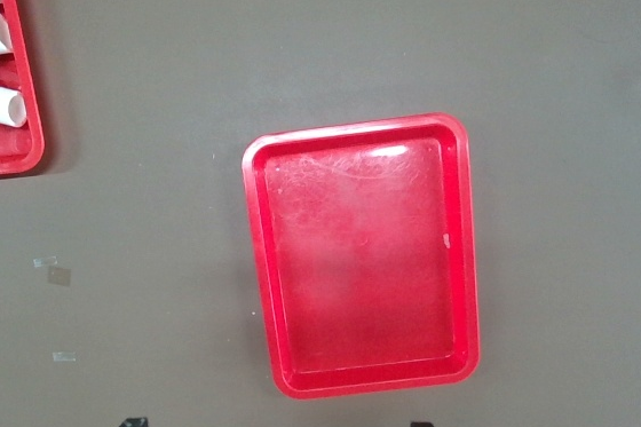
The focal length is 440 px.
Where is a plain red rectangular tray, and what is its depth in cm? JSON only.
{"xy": [362, 211], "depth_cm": 55.2}
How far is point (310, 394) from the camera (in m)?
0.566
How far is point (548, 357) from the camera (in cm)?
58.5
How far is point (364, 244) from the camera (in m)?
0.560
